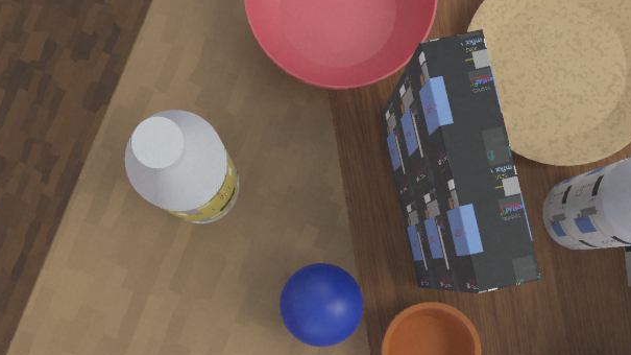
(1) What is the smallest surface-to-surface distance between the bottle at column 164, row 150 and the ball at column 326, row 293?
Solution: approximately 3.0 inches
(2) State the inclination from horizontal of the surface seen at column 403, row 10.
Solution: approximately 35 deg
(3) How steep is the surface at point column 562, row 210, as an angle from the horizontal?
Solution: approximately 90 deg
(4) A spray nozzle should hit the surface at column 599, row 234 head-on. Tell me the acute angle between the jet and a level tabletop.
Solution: approximately 0 deg
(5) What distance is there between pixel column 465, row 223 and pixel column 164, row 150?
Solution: approximately 7.0 inches
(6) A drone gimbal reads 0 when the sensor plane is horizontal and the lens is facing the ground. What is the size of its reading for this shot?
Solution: approximately 8 deg
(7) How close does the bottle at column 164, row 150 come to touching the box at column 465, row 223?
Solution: approximately 5.0 inches
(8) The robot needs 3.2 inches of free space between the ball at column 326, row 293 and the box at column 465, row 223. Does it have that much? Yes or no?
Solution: no
